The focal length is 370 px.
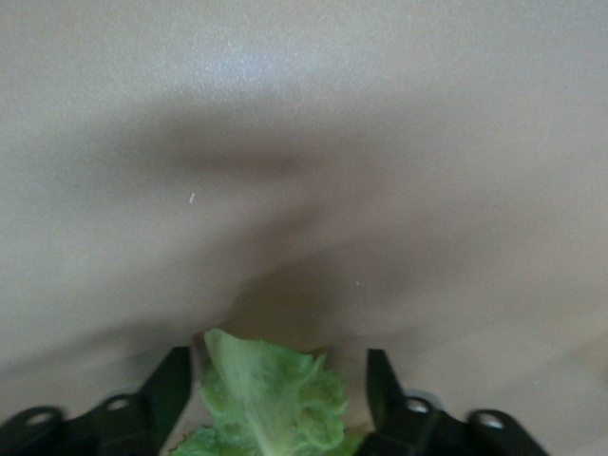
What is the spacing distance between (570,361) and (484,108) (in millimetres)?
134

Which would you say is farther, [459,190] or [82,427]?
[459,190]

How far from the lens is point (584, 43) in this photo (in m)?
0.139

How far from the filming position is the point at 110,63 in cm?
12.4

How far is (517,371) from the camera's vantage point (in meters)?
0.179

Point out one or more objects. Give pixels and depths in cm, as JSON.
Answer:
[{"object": "lettuce", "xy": [271, 404], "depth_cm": 14.0}]

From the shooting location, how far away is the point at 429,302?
6.40 inches

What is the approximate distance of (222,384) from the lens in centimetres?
15.0

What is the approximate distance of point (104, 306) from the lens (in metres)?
0.147

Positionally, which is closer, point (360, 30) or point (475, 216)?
point (360, 30)

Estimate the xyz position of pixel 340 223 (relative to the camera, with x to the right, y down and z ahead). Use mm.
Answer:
(14, -2, 148)

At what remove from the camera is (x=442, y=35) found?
0.435 feet

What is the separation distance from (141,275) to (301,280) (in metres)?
0.064

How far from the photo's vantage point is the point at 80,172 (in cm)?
13.2

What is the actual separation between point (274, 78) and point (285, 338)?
0.346 feet

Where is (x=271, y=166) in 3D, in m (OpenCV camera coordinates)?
(-0.013, -0.024, 0.139)

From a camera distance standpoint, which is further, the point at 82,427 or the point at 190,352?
the point at 190,352

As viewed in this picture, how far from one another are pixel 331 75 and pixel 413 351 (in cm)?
12.4
